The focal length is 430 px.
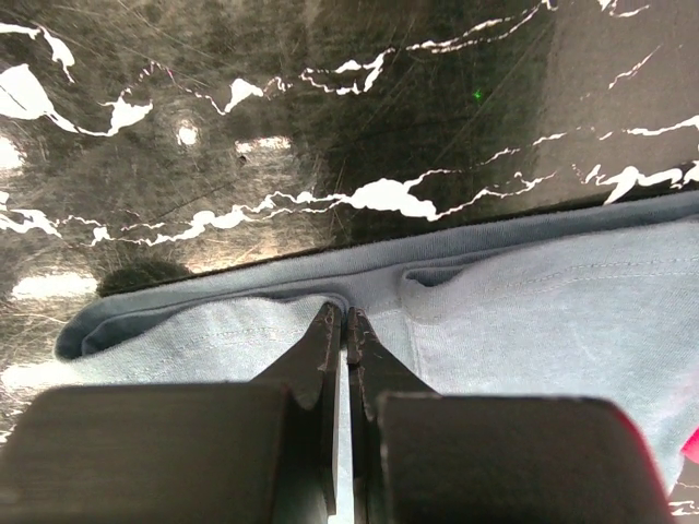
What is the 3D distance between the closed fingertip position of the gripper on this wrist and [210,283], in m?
0.05

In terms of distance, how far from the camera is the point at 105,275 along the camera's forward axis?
154 mm

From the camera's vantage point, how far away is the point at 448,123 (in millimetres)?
119

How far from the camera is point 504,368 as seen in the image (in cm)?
17.0

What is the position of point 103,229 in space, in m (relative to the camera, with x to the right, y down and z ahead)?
(-0.084, -0.012, 0.143)

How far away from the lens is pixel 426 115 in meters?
0.12

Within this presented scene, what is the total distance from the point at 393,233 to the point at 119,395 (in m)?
0.11

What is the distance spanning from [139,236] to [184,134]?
0.139 feet

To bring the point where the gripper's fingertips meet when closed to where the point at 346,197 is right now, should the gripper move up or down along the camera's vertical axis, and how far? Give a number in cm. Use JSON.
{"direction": "up", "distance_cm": 4.1}

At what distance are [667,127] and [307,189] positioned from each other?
0.343 ft

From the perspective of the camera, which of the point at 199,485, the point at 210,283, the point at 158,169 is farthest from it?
the point at 210,283

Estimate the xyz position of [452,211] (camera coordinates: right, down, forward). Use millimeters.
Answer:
(32, -17, 135)

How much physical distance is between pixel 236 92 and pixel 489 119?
0.230 feet

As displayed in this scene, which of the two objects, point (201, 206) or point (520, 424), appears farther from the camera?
point (201, 206)

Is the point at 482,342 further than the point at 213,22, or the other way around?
the point at 482,342

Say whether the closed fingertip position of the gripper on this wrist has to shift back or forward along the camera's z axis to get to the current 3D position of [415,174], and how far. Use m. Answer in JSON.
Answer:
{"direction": "back", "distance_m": 0.021}

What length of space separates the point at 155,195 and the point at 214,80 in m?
0.04

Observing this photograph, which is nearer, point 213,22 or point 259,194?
point 213,22

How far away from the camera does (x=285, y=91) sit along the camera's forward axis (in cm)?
11.5

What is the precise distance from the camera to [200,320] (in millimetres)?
157

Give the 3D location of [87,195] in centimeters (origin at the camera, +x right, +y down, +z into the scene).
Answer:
(-8.4, -2.2, 13.5)

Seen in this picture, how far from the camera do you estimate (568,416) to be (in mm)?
33

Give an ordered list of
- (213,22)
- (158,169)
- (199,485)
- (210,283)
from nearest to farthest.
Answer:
(199,485) < (213,22) < (158,169) < (210,283)

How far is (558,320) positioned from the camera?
155 mm

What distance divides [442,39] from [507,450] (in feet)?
0.34

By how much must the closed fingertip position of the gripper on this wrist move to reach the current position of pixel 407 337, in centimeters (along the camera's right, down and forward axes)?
(2.3, 0.8, 1.1)

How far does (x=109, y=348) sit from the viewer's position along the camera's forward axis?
156 millimetres
